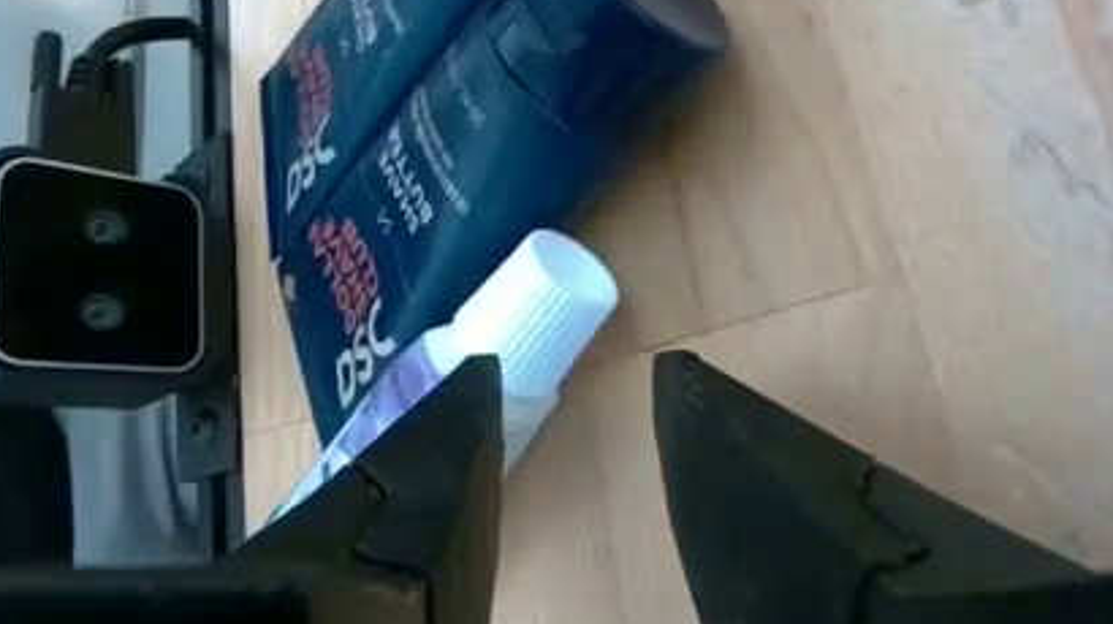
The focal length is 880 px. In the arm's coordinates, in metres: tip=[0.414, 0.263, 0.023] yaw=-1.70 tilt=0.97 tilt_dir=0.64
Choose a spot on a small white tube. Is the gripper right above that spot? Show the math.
Small white tube: pixel (538, 313)
Spot straight below the gripper: (659, 398)
Error right in the image ~ -0.005 m
Error up in the image ~ 0.009 m
Image right, in the arm's axes = (cos(yaw), sin(yaw)) = (cos(-1.70), sin(-1.70)) = (-0.129, -0.992)
Image up, in the arm's axes = (-sin(yaw), cos(yaw)) = (0.992, -0.129)
Move = error right * image right + error up * image up = -0.005 * (-0.129, -0.992) + 0.009 * (0.992, -0.129) = (0.010, 0.004) m
New position = tip + move = (0.414, 0.263) + (0.010, 0.004) = (0.424, 0.267) m
Distance to move = sqrt(0.010**2 + 0.004**2) = 0.011 m
Lined up (within 0.02 m)? 0.011 < 0.02, so yes
